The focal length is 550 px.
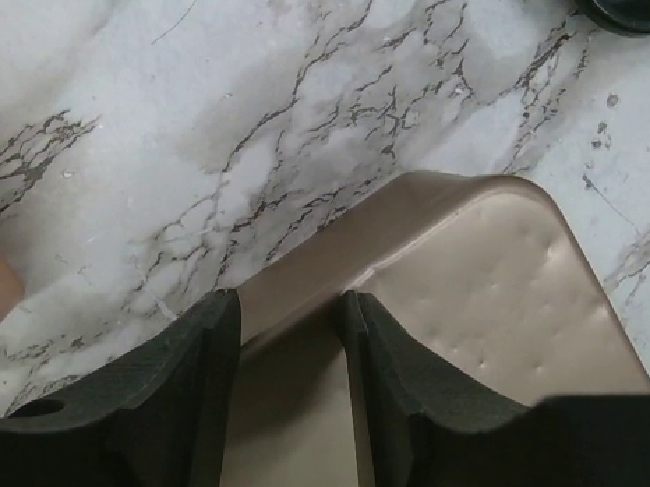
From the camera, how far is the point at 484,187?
0.504ft

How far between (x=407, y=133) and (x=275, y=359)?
0.11m

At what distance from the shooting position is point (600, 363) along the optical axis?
173 millimetres

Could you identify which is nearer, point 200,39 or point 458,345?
point 458,345

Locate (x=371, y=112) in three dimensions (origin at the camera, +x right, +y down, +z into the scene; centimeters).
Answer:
(1.8, -4.9, 20.6)

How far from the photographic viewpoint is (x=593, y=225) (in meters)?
0.24

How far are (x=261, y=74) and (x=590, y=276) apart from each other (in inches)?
5.00

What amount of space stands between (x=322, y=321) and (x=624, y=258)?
171 mm

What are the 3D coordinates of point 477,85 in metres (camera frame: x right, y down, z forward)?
(0.060, -0.062, 0.214)

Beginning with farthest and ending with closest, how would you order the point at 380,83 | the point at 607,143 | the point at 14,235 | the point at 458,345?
1. the point at 607,143
2. the point at 380,83
3. the point at 14,235
4. the point at 458,345

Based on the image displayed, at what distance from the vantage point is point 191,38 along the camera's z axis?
18.4cm

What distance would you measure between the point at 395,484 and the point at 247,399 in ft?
0.27

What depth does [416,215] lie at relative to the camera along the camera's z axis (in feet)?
0.52

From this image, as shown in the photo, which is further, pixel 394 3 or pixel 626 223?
pixel 626 223

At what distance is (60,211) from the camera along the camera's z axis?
184 mm

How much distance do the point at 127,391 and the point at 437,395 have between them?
0.05 m

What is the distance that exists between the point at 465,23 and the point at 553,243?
9.8 centimetres

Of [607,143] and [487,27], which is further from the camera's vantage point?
[607,143]

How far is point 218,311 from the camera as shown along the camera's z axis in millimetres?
126

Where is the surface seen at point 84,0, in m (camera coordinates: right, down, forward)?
(-0.078, -0.079, 0.173)

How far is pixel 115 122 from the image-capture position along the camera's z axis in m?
0.18

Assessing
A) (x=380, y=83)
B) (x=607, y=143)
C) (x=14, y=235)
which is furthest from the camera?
(x=607, y=143)

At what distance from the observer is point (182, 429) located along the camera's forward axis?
0.09 metres
